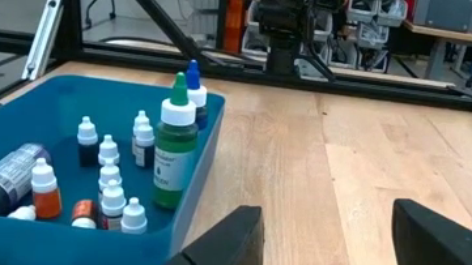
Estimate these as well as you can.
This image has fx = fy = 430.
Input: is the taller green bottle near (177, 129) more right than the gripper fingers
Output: no
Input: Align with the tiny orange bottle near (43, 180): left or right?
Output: left
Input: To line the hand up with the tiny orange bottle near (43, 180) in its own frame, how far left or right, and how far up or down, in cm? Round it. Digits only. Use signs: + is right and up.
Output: (-19, -8)
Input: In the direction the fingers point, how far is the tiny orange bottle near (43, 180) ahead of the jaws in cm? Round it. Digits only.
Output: 19
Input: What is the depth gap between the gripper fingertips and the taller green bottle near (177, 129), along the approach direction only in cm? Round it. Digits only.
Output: 23
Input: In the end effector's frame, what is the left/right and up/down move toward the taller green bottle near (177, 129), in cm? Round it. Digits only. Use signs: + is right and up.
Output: (-10, -5)
